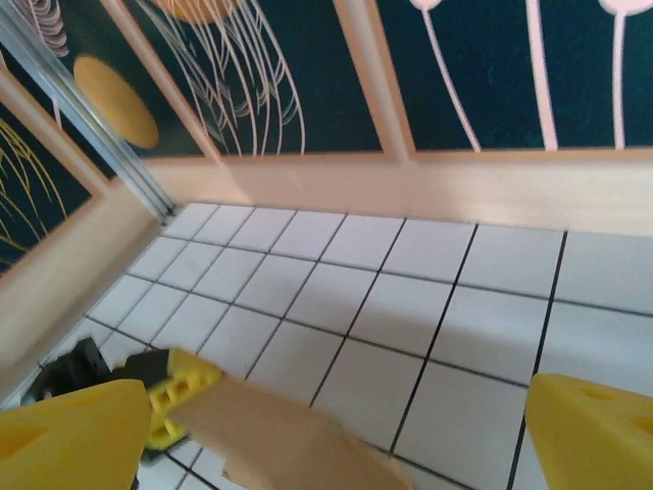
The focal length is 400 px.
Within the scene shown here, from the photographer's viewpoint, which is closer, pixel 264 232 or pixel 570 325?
pixel 570 325

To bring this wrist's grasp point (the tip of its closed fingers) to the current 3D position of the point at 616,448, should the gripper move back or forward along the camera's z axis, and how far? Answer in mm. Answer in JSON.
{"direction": "back", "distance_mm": 29}

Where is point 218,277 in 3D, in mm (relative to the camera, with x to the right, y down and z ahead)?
(-172, 45, 646)

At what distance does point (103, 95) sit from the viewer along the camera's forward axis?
713mm

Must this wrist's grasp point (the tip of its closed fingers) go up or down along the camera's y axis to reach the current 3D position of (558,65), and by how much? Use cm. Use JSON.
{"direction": "up", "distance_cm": 19.0}

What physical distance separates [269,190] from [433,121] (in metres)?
0.331

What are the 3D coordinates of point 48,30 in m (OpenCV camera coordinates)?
(-0.449, -0.354, 0.645)

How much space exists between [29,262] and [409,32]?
0.742 m

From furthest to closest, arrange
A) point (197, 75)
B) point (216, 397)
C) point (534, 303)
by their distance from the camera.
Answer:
point (197, 75), point (534, 303), point (216, 397)

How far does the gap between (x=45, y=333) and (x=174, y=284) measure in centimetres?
30.1

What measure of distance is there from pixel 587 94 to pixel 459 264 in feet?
0.710

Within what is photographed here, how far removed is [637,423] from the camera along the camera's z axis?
0.220 feet

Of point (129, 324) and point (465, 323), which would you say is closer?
point (465, 323)

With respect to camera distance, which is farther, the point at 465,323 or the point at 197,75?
the point at 197,75

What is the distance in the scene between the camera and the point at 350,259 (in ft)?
1.839

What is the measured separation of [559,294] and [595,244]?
77mm

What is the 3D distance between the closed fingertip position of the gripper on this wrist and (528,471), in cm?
31.3

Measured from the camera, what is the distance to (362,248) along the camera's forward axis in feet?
1.857

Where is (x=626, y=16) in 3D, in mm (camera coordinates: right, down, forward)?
(221, -170, 294)

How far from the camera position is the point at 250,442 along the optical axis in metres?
0.214

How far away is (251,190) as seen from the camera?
717mm

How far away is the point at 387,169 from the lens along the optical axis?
52.2 cm

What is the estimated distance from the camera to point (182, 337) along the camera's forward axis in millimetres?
582

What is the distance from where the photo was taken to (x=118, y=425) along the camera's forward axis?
0.082 metres

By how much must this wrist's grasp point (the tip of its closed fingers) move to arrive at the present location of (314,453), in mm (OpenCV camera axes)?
(-8, 68, 109)

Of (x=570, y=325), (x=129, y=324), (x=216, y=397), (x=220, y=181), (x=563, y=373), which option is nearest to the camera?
(x=216, y=397)

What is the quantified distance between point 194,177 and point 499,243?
22.23 inches
